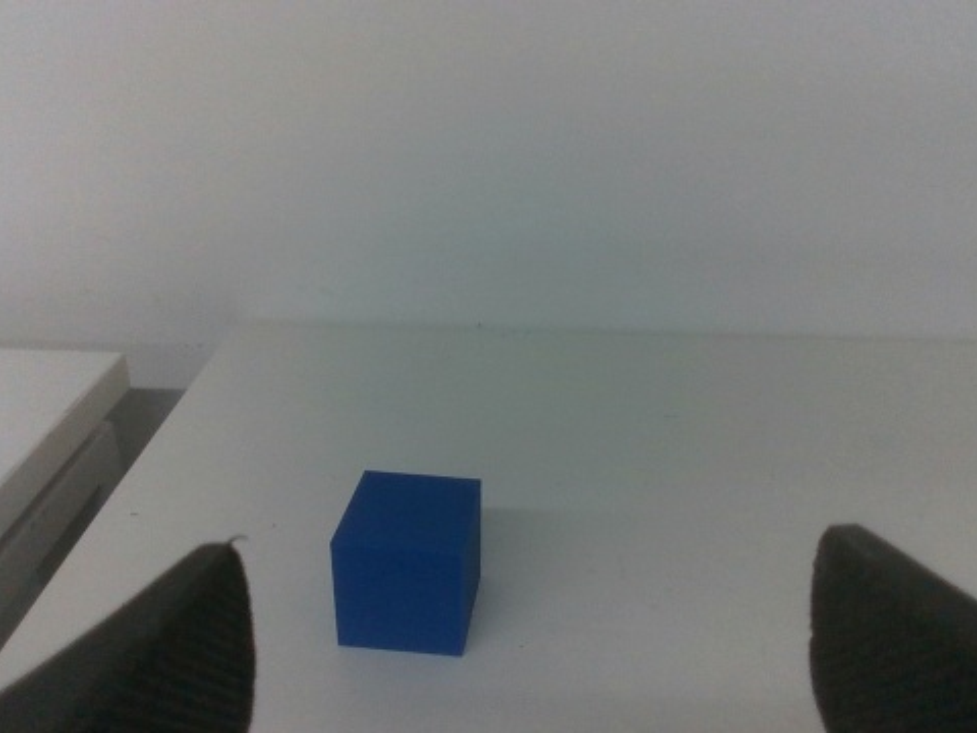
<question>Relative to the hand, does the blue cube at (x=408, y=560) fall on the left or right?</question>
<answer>left</answer>
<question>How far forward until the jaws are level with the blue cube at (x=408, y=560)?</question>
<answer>about 7.6 inches</answer>
